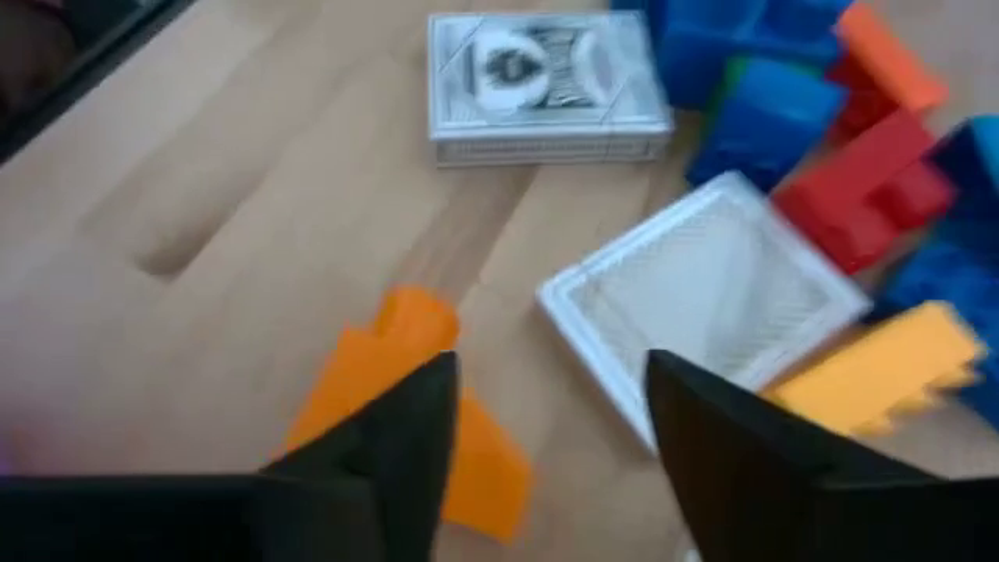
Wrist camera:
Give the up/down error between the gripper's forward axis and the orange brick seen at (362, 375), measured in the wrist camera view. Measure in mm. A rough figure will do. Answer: Seen from the wrist camera, the orange brick seen at (362, 375) sits off the gripper axis vertically, at 17mm down.
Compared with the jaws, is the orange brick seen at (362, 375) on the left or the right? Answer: In the photo, the orange brick seen at (362, 375) is found to the left of the gripper.
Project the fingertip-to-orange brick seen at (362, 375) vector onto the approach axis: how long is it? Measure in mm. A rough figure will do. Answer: Along the tool axis, the orange brick seen at (362, 375) sits beyond the tool tip by 27mm.
